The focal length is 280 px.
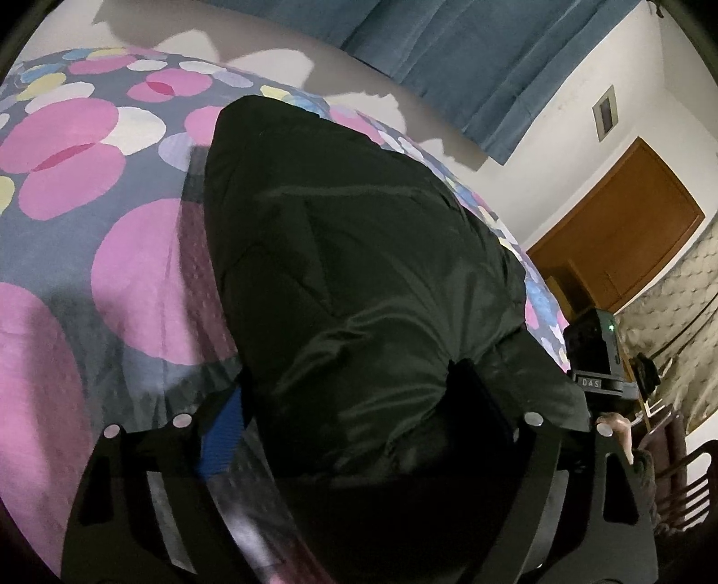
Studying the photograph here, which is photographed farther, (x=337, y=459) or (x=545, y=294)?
(x=545, y=294)

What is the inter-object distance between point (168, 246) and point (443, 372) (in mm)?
179

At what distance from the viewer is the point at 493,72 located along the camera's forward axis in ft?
2.06

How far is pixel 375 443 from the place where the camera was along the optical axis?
0.08m

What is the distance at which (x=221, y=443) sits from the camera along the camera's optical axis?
6.9cm

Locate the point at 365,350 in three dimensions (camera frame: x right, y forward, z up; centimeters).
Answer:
(0.2, 9.5, -2.0)

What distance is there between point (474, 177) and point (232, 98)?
1.21m

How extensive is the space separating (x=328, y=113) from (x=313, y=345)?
574 millimetres

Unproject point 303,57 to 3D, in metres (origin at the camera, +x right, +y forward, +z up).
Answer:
(-0.156, 0.549, 0.643)

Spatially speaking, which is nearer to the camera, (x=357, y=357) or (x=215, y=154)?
(x=357, y=357)

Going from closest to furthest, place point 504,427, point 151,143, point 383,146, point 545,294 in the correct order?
point 504,427 < point 151,143 < point 383,146 < point 545,294

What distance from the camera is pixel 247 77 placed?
0.41 meters

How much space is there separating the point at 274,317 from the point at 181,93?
16.49 inches

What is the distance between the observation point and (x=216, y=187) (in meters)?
0.14

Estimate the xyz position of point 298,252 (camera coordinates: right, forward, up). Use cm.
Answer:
(-2.5, 11.2, 1.6)

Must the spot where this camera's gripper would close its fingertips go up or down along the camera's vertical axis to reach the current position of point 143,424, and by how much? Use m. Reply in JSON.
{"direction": "down", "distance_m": 0.026}

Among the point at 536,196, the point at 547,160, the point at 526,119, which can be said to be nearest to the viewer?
the point at 526,119

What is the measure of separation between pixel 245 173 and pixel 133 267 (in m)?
0.09

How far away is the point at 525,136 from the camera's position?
104.7 centimetres

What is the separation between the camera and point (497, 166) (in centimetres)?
119.9

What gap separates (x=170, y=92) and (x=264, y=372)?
1.416 feet

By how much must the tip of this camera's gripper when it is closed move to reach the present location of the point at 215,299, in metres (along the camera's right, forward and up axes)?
(-0.089, 0.025, 0.030)

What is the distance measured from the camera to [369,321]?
102 millimetres

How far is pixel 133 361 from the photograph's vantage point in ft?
0.33

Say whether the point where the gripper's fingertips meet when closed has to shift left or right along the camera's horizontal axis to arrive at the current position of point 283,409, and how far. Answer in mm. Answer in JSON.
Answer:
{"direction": "left", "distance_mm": 27}

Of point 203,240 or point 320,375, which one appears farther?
point 203,240

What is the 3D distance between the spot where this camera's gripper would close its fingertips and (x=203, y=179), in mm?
211
